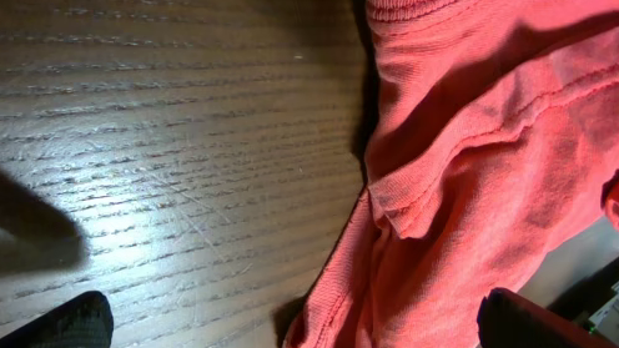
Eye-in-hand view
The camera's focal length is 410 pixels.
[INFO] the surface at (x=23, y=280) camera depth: 0.094 metres
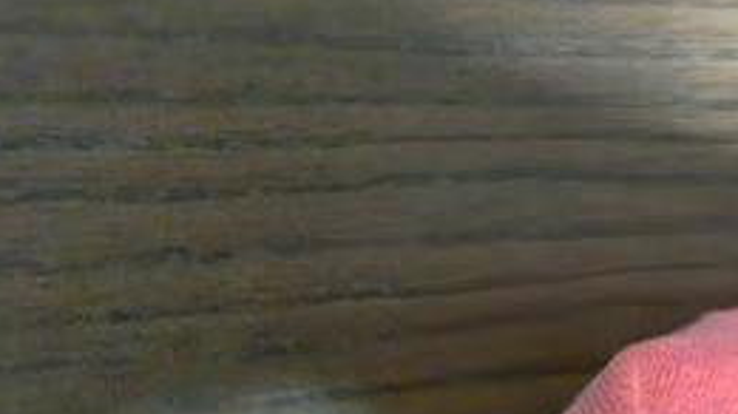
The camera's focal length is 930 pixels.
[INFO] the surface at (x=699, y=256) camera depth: 0.127 metres
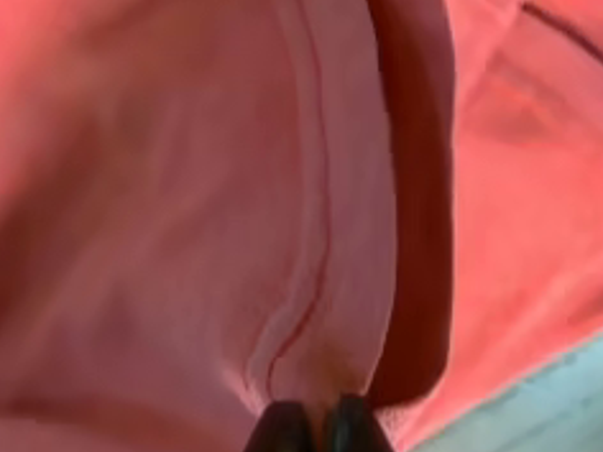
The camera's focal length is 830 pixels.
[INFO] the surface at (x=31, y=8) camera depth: 0.205 metres
